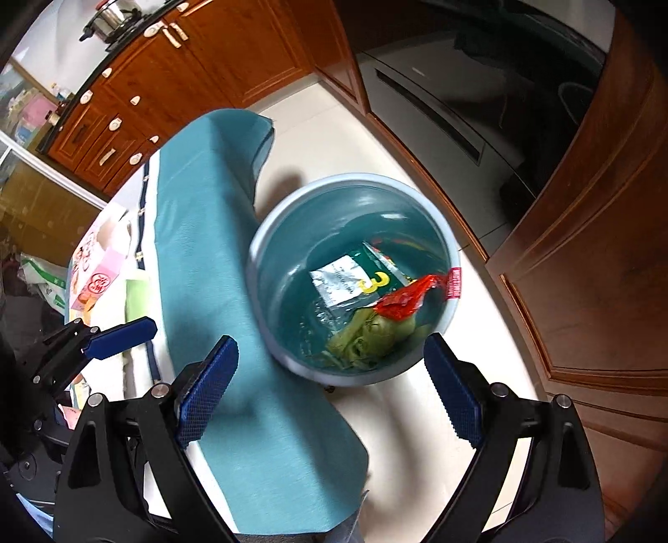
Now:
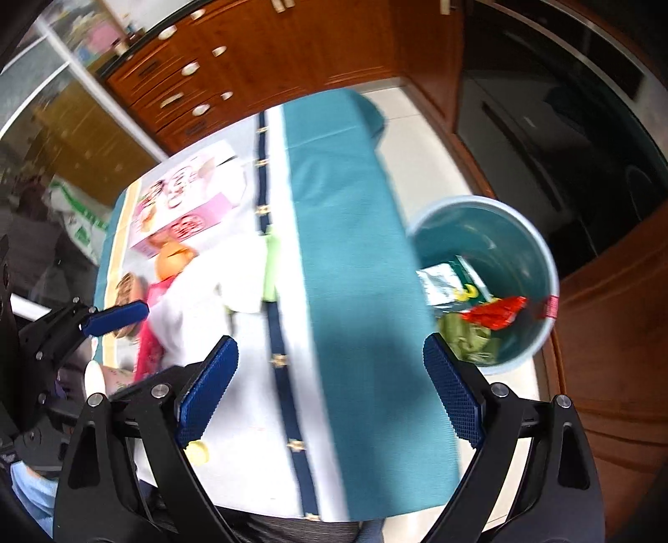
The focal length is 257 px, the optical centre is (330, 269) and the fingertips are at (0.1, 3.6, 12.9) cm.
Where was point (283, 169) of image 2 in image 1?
[152, 214]
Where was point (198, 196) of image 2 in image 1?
[98, 256]
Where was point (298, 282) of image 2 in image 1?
[159, 316]
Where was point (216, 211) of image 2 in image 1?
[112, 266]
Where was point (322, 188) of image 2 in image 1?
[172, 224]
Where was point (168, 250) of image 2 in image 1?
[88, 305]
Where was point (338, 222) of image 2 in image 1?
[181, 253]
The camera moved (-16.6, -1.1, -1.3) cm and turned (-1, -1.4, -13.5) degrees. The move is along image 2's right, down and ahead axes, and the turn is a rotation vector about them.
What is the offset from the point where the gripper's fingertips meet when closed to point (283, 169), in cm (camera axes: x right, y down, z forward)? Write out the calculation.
In image 1: (152, 214)
Lens distortion: too large to triangulate
Depth ≈ 32.7 cm
Right of the camera ≈ -6.4 cm
Down from the camera ≈ -13.5 cm
Offset = (right, down, depth) − fingertips = (-6.4, -13.5, 32.7) − (0.1, 3.6, 12.9) = (-6.5, -17.1, 19.8) cm
Is that point where the fingertips would close? no
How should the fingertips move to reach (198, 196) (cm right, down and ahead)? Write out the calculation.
In image 1: (98, 256)
Lens distortion: too large to triangulate
Depth ≈ 28.9 cm
Right of the camera ≈ -16.9 cm
Down from the camera ≈ -9.4 cm
Offset = (right, down, depth) − fingertips = (-16.9, -9.4, 28.9) − (0.1, 3.6, 12.9) = (-17.0, -13.0, 16.0) cm
Is that point where the fingertips would close? no
